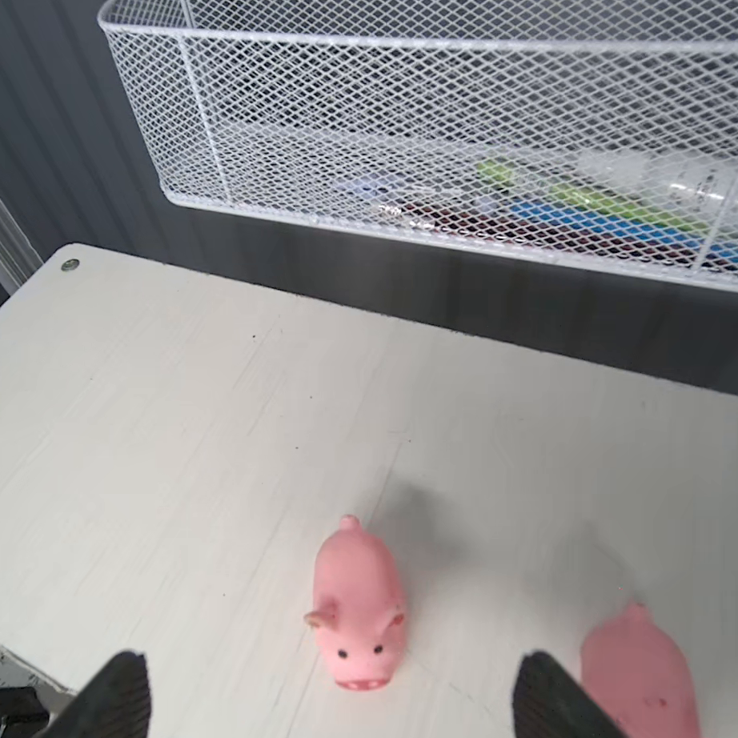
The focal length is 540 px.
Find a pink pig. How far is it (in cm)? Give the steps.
Location: (357, 613)
Edges: (313, 603), (404, 603)
Size in the image = 404 - 313 = 91 px
True size ≈ 3.0 cm
Distance from the camera = focal length * true size / size in the image = 540 * 3.0 / 91 = 17.8 cm
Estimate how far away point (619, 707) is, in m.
0.147
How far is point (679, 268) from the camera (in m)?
0.262
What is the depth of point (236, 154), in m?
0.317
